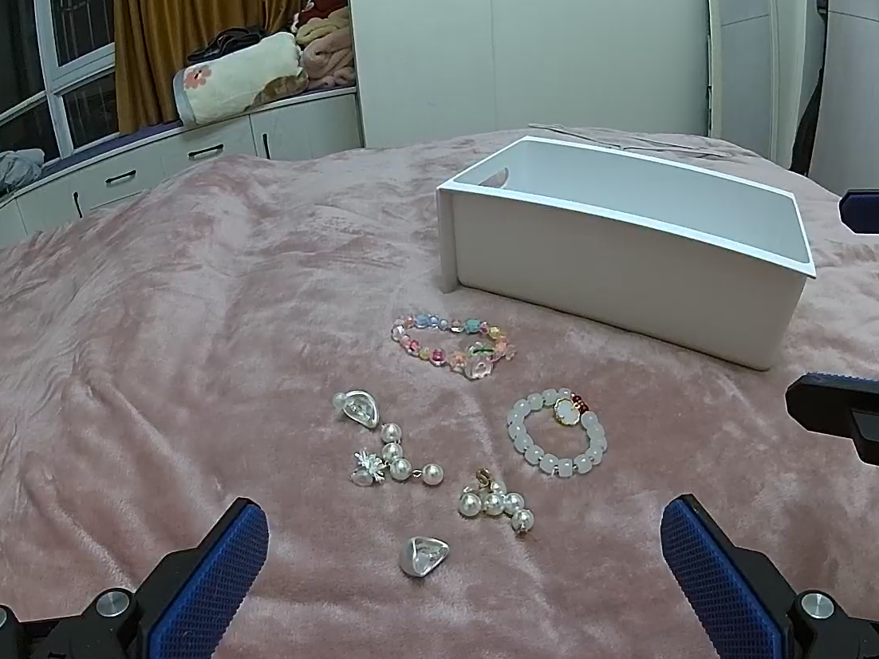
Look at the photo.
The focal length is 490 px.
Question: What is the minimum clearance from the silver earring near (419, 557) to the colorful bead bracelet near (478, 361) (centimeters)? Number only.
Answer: 13.4

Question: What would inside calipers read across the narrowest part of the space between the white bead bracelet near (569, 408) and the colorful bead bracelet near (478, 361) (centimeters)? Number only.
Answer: 3.7

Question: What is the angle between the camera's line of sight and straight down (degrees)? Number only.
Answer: 55

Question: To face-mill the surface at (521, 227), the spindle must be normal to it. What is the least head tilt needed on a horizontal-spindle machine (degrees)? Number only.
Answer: 11

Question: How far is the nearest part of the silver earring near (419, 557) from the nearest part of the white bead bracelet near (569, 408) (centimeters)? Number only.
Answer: 7.7

